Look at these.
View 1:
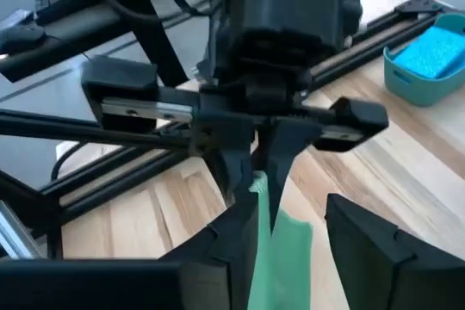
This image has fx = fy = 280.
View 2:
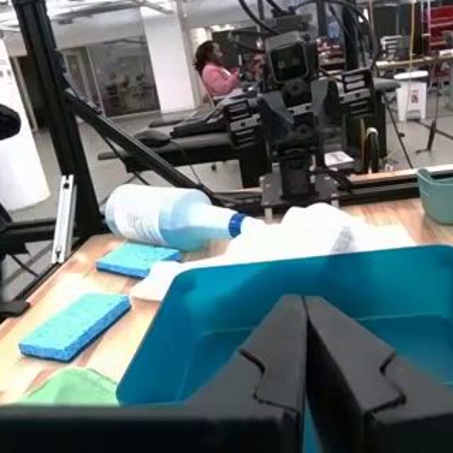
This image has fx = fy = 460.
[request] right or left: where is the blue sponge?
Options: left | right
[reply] left
